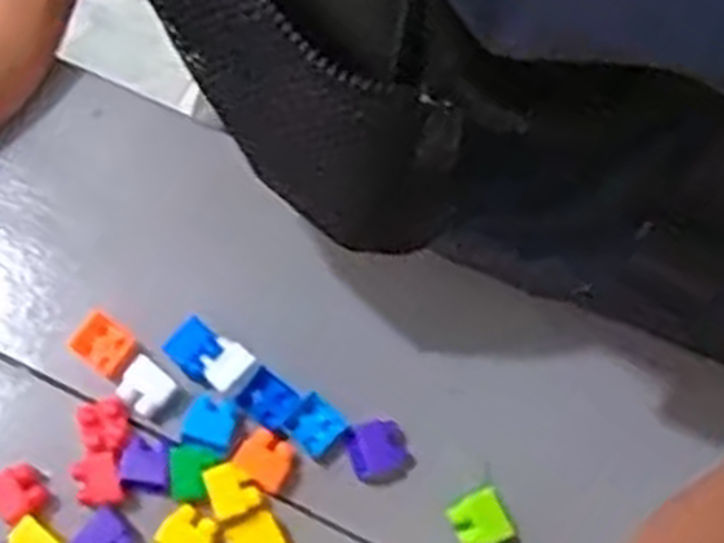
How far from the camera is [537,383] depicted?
1.593 feet

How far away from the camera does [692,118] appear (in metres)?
0.321

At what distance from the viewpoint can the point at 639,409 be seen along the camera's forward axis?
481 mm

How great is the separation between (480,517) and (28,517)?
6.92 inches

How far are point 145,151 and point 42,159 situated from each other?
47 mm

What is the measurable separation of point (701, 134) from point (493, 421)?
195 mm

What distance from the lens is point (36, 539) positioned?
41.9 cm

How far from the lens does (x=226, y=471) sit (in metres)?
0.434

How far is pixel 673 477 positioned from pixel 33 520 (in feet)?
0.852

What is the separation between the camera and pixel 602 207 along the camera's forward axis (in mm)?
345

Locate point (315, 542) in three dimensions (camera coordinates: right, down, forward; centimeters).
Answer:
(-2.0, 11.0, 45.2)

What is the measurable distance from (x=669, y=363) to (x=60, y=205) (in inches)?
10.64

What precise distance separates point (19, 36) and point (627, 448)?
1.011ft

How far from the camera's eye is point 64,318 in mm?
475

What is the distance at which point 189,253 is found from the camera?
484mm

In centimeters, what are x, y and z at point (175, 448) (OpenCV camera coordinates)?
(-7.6, 7.1, 43.4)

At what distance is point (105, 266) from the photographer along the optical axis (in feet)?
1.573

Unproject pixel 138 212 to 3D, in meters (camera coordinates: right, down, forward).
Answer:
(-0.102, -0.027, 0.484)
